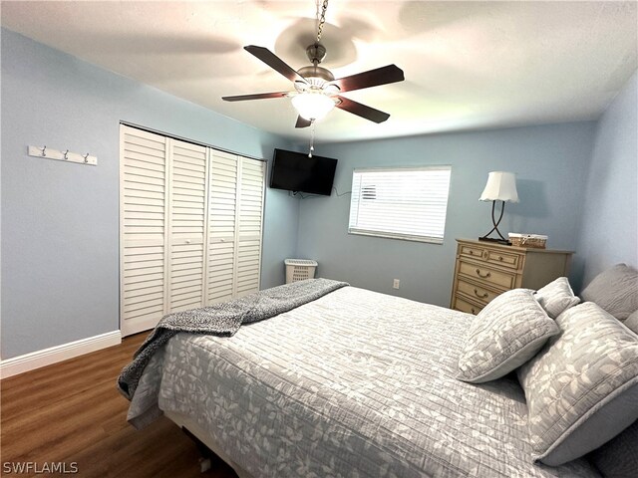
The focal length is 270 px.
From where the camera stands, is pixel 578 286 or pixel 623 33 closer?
pixel 623 33

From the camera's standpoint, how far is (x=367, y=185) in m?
3.71

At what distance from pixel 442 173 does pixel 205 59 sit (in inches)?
102

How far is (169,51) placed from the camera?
1.81m

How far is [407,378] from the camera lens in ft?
3.48

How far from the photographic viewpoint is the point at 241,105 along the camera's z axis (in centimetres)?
268

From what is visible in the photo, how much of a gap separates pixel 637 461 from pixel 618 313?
0.71 meters

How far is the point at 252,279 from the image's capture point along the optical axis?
379 centimetres

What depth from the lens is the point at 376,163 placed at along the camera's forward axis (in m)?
3.57

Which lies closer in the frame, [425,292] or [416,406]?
[416,406]

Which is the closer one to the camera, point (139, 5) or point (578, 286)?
point (139, 5)

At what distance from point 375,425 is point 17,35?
296 centimetres

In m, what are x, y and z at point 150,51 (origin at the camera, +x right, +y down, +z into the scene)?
(-1.13, -1.26, 1.84)

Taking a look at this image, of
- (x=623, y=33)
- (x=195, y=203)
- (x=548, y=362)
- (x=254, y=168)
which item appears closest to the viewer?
(x=548, y=362)

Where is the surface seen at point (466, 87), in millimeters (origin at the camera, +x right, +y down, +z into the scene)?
(1069, -1105, 1990)

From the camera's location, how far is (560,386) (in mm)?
772

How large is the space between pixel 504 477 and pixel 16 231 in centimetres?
285

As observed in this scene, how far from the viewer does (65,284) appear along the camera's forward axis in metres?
2.11

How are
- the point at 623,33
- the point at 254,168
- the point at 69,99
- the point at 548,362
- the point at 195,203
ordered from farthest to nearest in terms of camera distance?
the point at 254,168 → the point at 195,203 → the point at 69,99 → the point at 623,33 → the point at 548,362

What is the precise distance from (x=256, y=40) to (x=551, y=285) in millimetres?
2186

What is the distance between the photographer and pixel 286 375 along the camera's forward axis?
1040 millimetres

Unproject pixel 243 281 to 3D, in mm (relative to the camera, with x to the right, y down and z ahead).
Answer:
(-1011, 569, 3680)

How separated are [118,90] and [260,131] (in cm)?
156
